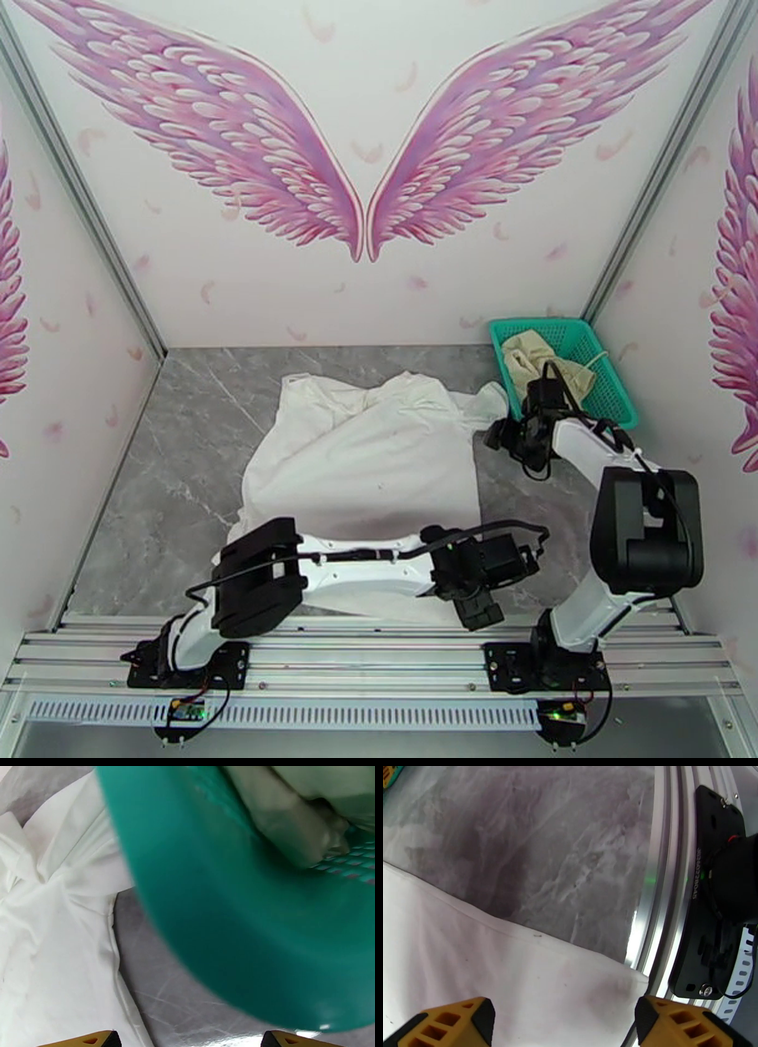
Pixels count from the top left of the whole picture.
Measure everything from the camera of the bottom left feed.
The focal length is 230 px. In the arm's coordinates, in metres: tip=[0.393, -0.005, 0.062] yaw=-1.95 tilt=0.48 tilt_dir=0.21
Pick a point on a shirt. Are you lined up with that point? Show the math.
Shirt: at (35, 926)
Where the gripper would land: (217, 999)
Error right in the picture ~ -0.169 m
Error up in the picture ~ 0.045 m
Picture right, in the arm's axes = (cos(yaw), sin(yaw)) = (cos(-1.95), sin(-1.95)) = (-0.370, -0.929)
Picture up, in the arm's axes = (-sin(yaw), cos(yaw)) = (0.929, -0.370)
Move = error right * picture right + error up * picture up = -0.169 * (-0.370, -0.929) + 0.045 * (0.929, -0.370) = (0.104, 0.140) m
Target = tip + move = (0.393, -0.005) + (0.104, 0.140) = (0.497, 0.135) m
Distance to move = sqrt(0.104**2 + 0.140**2) = 0.174 m
Lined up (within 0.02 m)? 0.174 >= 0.02, so no
